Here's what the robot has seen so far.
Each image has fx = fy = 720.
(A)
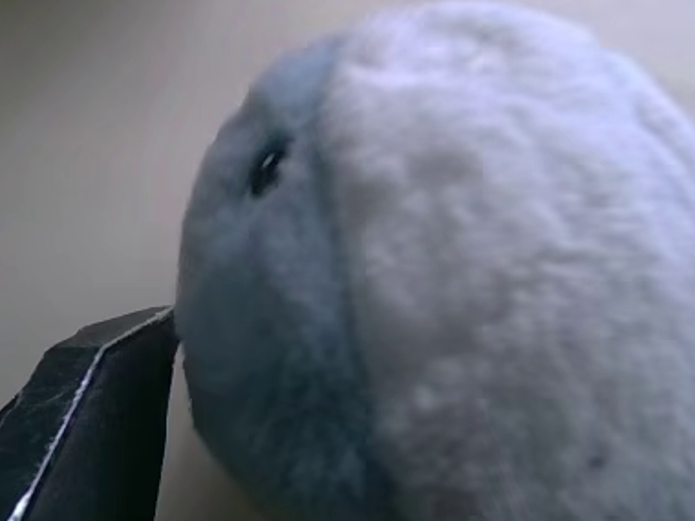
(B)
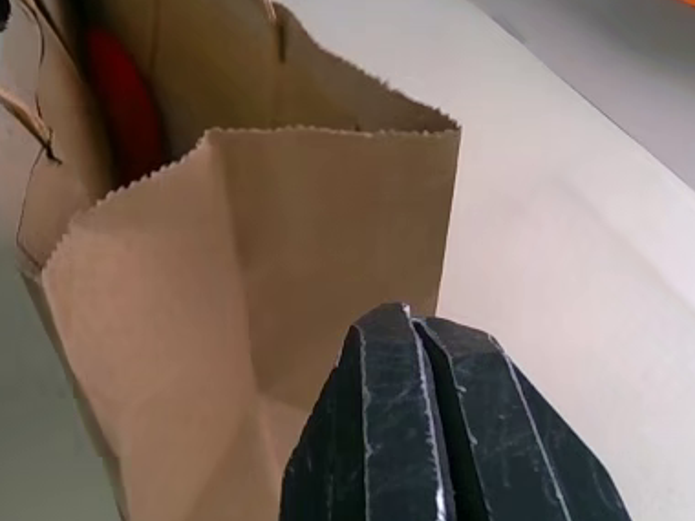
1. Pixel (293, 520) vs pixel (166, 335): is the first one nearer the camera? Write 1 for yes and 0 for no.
1
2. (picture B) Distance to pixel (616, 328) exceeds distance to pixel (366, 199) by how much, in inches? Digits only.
4.9
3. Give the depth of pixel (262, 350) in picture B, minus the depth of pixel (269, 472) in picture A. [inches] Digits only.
4.2
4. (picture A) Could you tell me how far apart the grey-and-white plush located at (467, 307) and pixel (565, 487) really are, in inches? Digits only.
0.7
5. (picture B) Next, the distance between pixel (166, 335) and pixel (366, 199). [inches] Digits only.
2.1
